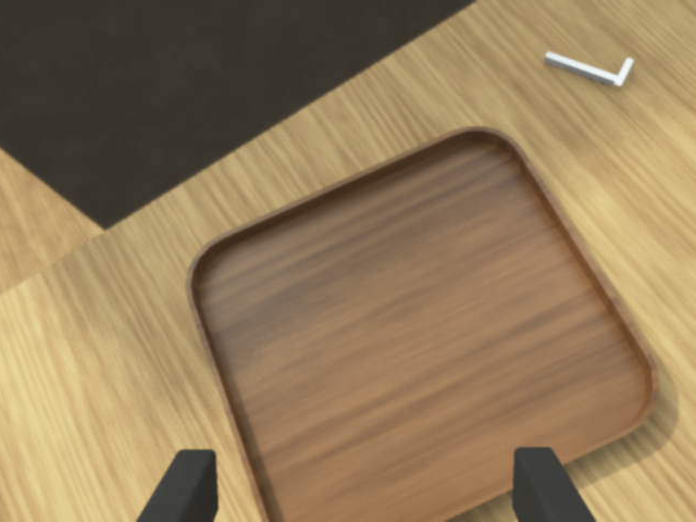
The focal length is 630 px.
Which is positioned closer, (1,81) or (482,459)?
(482,459)

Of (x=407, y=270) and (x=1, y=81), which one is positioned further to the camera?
(x=1, y=81)

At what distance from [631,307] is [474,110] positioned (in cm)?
14.9

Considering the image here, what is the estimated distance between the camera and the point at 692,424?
30.7 centimetres

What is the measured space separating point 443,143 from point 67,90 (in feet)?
1.76

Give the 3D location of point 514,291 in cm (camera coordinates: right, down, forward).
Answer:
(9.1, 1.7, 34.1)

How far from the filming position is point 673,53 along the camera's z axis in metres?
0.38

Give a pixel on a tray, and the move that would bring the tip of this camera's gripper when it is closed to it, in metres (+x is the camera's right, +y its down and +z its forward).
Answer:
(414,337), offset (0.032, -0.011, 0.188)

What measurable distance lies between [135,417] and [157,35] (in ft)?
1.74

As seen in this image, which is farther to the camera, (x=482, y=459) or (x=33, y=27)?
(x=33, y=27)

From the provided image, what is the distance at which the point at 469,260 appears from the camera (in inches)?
13.82

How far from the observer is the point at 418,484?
0.31 meters

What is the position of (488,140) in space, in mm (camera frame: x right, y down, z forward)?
(83, -71, 372)

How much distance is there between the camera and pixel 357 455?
0.32m

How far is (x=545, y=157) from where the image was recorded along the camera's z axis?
1.213 ft

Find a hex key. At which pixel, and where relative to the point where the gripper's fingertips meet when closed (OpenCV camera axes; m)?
[592, 72], offset (0.143, -0.166, 0.226)

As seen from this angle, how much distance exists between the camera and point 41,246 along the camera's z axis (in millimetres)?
1458

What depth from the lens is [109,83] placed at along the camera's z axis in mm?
758

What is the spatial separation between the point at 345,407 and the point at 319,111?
7.36 inches
